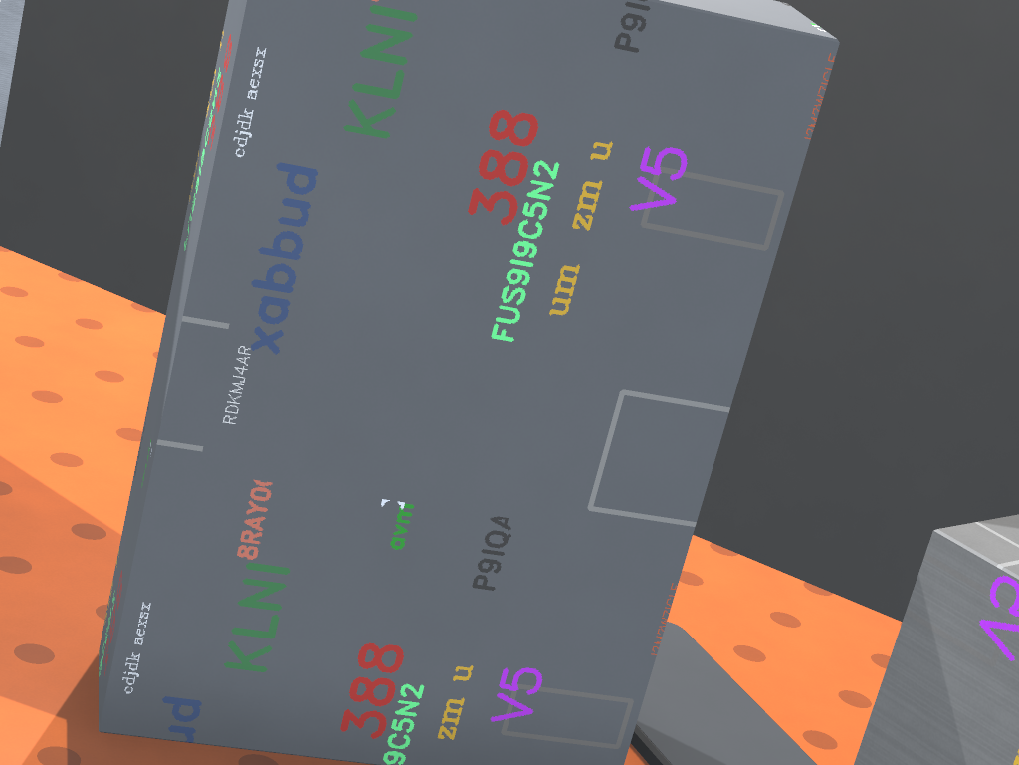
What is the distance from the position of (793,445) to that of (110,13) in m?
0.509

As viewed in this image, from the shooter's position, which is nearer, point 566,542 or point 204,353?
point 204,353

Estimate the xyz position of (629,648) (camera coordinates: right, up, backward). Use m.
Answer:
(0.043, -0.095, -0.762)

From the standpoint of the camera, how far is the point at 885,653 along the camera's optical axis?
96.1 cm

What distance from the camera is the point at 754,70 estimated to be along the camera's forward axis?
0.689 m

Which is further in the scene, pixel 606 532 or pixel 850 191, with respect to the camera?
pixel 850 191

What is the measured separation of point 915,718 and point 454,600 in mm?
168

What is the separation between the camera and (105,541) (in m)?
0.876

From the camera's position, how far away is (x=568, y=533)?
0.740 m

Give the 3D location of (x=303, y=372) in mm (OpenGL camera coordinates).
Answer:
(-68, 3, -700)

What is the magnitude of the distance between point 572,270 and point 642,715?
21.1 centimetres

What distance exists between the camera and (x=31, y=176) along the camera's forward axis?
4.560ft

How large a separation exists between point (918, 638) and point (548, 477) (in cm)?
14.2

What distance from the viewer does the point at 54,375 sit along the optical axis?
102.9 cm

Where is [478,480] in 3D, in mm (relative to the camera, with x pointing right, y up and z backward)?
(-11, -33, -726)

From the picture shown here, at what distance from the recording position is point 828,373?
118.1 centimetres

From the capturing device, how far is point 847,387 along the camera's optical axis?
1178mm

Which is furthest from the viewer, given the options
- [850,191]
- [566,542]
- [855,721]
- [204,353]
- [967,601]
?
[850,191]

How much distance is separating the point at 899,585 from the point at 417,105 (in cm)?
60.5

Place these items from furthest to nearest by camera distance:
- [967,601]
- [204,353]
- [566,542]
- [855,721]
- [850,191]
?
[850,191] > [855,721] > [566,542] > [204,353] > [967,601]

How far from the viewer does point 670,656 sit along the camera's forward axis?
2.901 feet

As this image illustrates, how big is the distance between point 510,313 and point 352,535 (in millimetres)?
95

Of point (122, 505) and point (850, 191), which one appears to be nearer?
point (122, 505)
